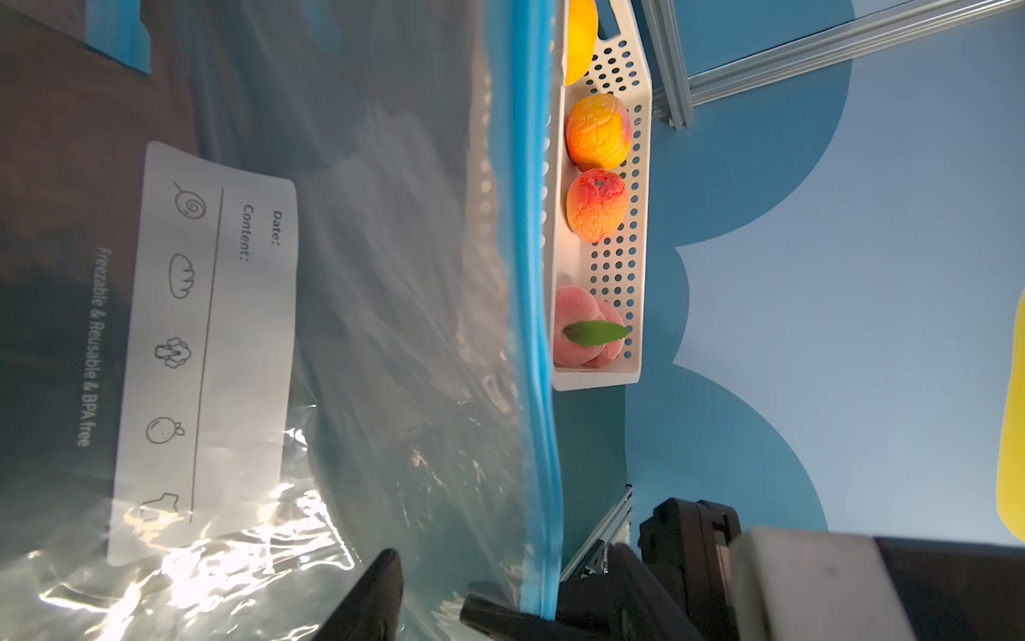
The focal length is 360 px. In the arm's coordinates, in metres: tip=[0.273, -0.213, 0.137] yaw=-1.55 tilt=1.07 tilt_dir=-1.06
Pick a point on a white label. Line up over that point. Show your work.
White label: at (208, 370)
Going straight down, the gripper lands at: (274, 464)
Error right in the image ≈ -0.023 m
Error up in the image ≈ 0.041 m
Image right, in the arm's axes = (cos(yaw), sin(yaw)) = (cos(-1.55), sin(-1.55)) = (0.021, -1.000)
Image up, in the arm's axes = (-sin(yaw), cos(yaw)) = (1.000, 0.021)
Move = error right × image right + error up × image up = -0.023 × (0.021, -1.000) + 0.041 × (1.000, 0.021) = (0.041, 0.024) m
Target = tip + move = (0.273, -0.213) + (0.041, 0.024) = (0.314, -0.189) m
Length of the move = √(0.041² + 0.024²) = 0.048 m
Lined up before moving (within 0.02 m)? 0.048 ≥ 0.02, so no
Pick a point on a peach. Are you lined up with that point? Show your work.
Peach: at (596, 196)
Going straight down, the gripper lands at: (274, 464)
Error right in the image ≈ 0.295 m
Error up in the image ≈ 0.185 m
Image right, in the arm's axes = (cos(yaw), sin(yaw)) = (cos(-1.55), sin(-1.55)) = (0.021, -1.000)
Image up, in the arm's axes = (-sin(yaw), cos(yaw)) = (1.000, 0.021)
Move = error right × image right + error up × image up = 0.295 × (0.021, -1.000) + 0.185 × (1.000, 0.021) = (0.191, -0.291) m
Target = tip + move = (0.273, -0.213) + (0.191, -0.291) = (0.464, -0.504) m
Length of the move = √(0.191² + (-0.291)²) = 0.348 m
Lined up (within 0.02 m)? 0.348 ≥ 0.02, so no
